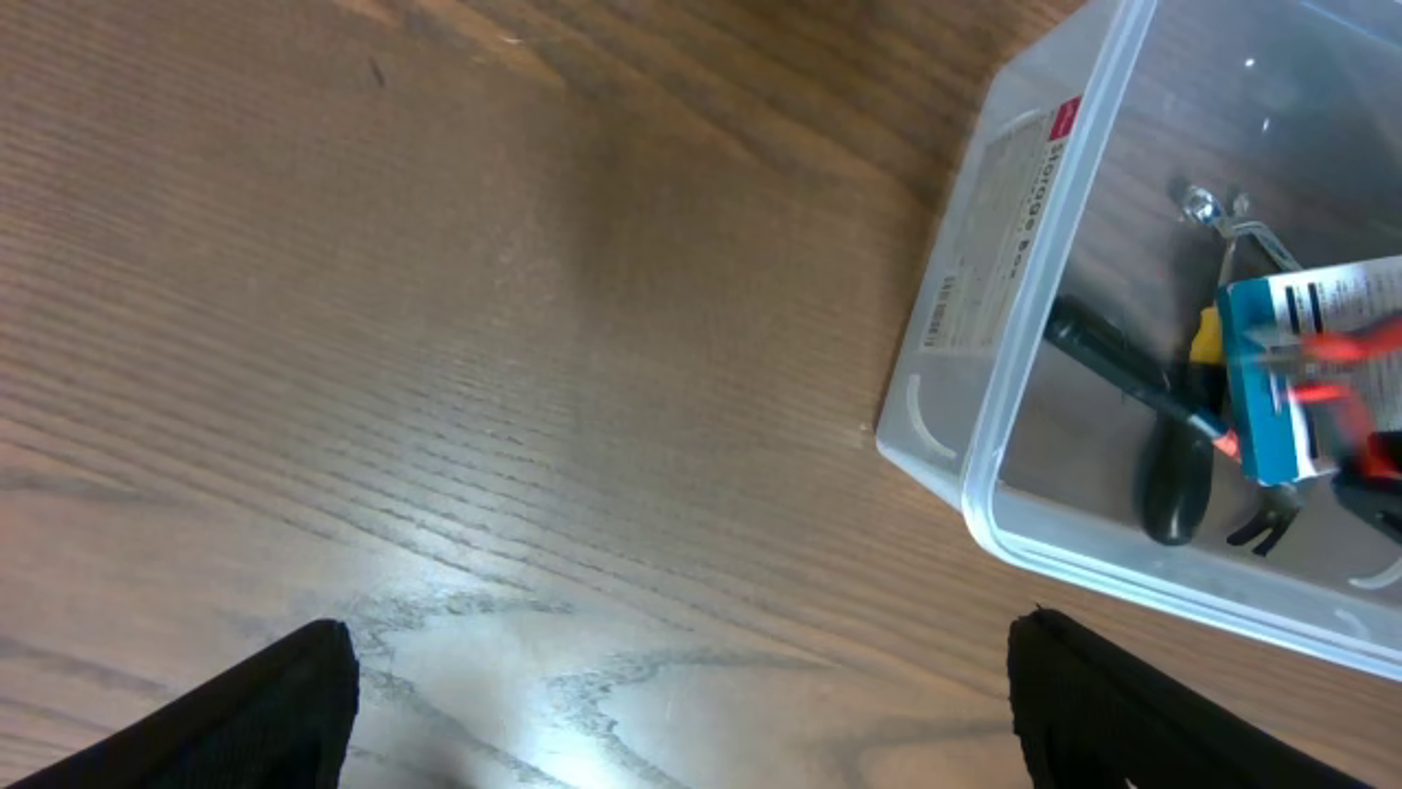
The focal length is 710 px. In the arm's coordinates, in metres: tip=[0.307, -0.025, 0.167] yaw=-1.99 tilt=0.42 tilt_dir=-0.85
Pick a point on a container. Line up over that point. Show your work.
Container: at (1230, 97)
Where the gripper would land: (618, 446)
Error right in the image ≈ 0.255 m
Error up in the image ≈ 0.146 m
Image right, in the arm's axes = (cos(yaw), sin(yaw)) = (cos(-1.99), sin(-1.99)) = (-0.407, -0.913)
Image up, in the arm's axes = (-sin(yaw), cos(yaw)) = (0.913, -0.407)
Move = error right × image right + error up × image up = 0.255 × (-0.407, -0.913) + 0.146 × (0.913, -0.407) = (0.030, -0.292) m
Target = tip + move = (0.307, -0.025) + (0.030, -0.292) = (0.337, -0.317) m
Distance to move = √(0.030² + (-0.292)²) = 0.294 m
Already lined up (within 0.02 m)? 0.294 ≥ 0.02, so no
